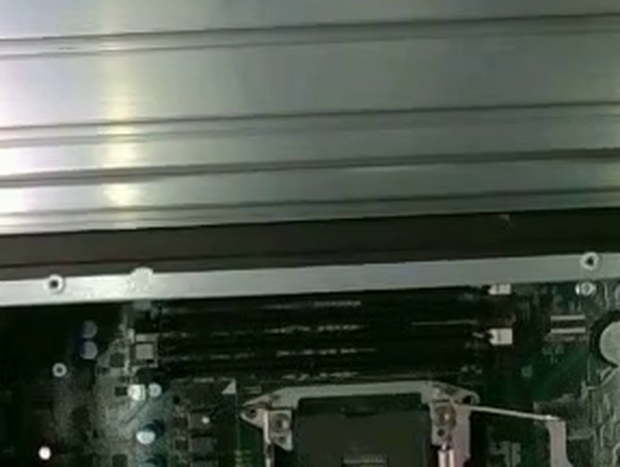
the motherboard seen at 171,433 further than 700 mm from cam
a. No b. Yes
a
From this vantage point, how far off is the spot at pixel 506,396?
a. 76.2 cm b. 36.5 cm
b
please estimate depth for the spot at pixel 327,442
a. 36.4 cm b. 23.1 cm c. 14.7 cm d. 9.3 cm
a
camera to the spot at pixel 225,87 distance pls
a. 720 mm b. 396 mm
b
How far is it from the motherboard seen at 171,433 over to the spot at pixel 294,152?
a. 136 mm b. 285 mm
a
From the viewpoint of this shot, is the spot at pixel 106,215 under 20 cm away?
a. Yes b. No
b
